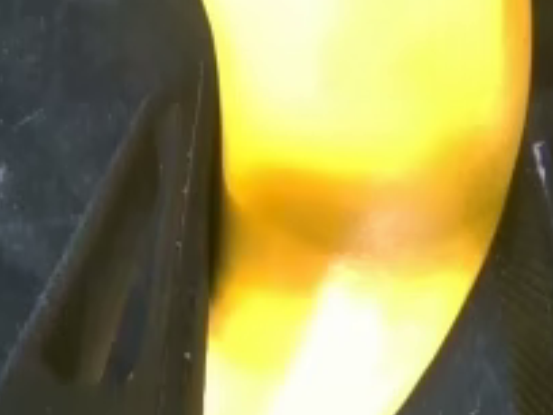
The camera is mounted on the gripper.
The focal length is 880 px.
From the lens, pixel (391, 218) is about 3.9 in away.
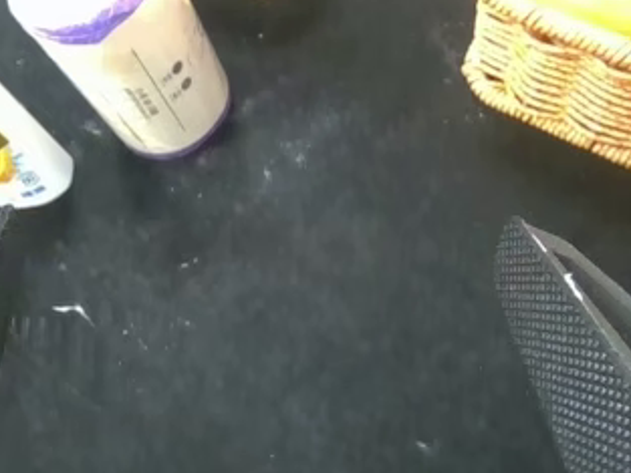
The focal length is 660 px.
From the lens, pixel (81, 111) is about 14.0 in away.
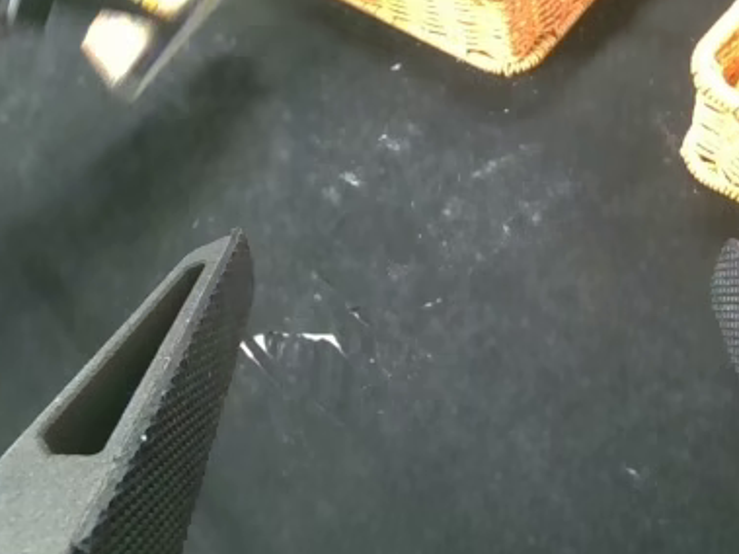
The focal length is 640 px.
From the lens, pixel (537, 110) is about 14.7 in away.
